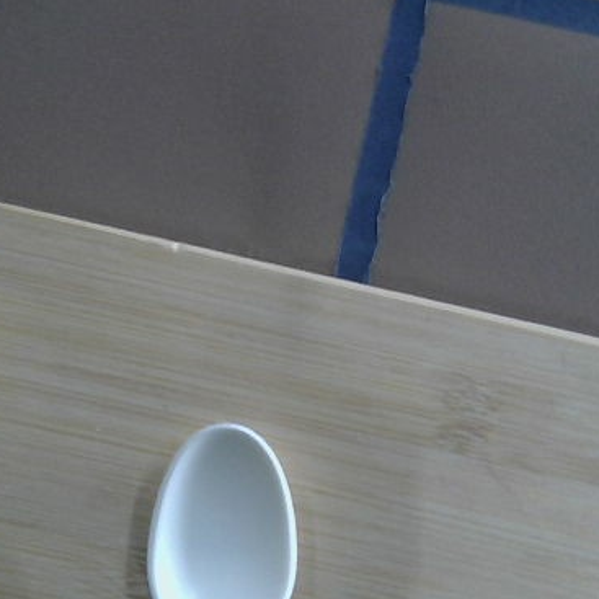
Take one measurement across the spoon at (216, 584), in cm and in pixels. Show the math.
Actual size: about 3.3 cm
Opposite edges: (150, 584), (292, 584)
Apparent size = 292 - 150 = 142 px
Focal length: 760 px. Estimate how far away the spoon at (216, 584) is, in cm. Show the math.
Depth = focal length * actual size / apparent size = 760 * 3.3 / 142 = 17.7 cm
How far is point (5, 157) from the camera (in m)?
0.194
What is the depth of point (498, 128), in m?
0.195
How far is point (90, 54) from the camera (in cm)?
19.5
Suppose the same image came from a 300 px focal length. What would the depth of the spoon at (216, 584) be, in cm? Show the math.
Depth = focal length * actual size / apparent size = 300 * 3.3 / 142 = 7.0 cm
